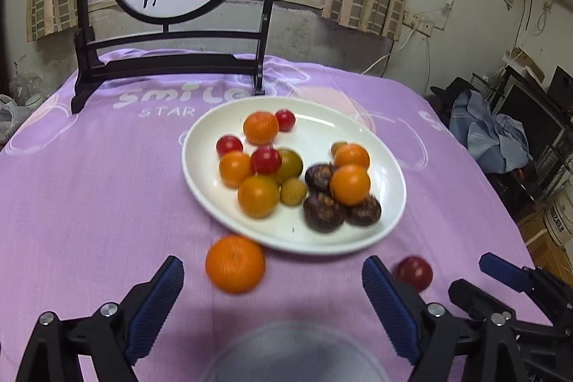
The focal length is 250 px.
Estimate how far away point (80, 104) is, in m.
0.33
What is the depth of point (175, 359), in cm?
14.2
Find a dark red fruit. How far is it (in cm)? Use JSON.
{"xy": [412, 270], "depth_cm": 18.8}
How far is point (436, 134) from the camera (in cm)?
41.2
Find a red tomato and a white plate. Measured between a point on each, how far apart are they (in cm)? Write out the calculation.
Red tomato: pixel (266, 158), depth ≈ 22.0 cm
White plate: pixel (321, 126), depth ≈ 34.8 cm
Difference in the image plane ≈ 10.4 cm
Depth difference = 34.8 - 22.0 = 12.8 cm
Total distance = √(difference in the image plane² + depth difference²) = √(10.4² + 12.8²) = 16.5 cm
